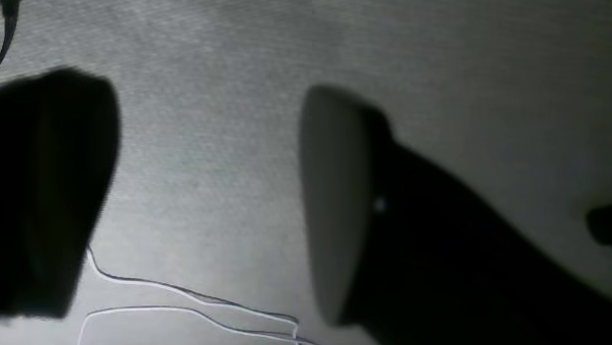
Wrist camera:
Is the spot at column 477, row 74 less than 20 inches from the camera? Yes
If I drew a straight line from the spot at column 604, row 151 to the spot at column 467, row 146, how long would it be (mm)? 78 millimetres
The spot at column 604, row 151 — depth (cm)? 34.3 centimetres
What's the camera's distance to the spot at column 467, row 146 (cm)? 32.1 centimetres
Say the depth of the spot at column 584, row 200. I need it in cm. 37.2 centimetres
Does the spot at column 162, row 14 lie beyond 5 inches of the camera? Yes
